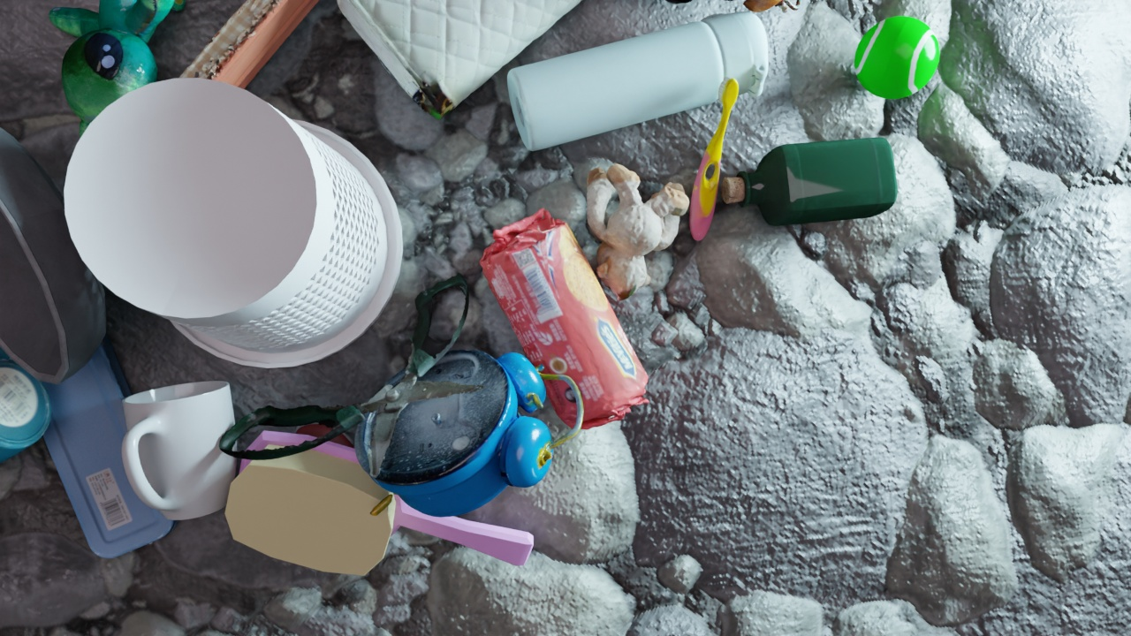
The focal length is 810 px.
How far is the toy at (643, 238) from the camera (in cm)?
64.7
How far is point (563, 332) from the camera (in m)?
0.587
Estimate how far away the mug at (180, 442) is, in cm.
57.7
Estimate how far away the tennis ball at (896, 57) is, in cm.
67.1
